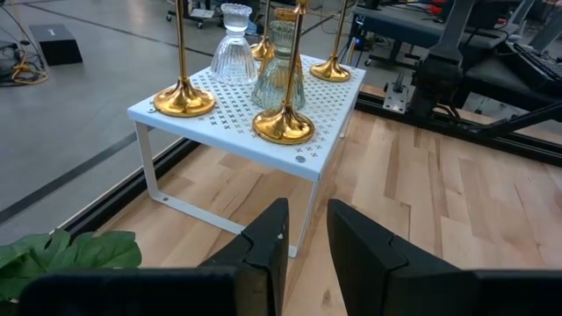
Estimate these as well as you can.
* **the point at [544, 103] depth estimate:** 746 mm
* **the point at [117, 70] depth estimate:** 2635 mm
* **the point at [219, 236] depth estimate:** 354 mm
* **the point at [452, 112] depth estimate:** 677 mm
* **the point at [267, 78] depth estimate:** 340 mm
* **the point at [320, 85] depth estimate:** 425 mm
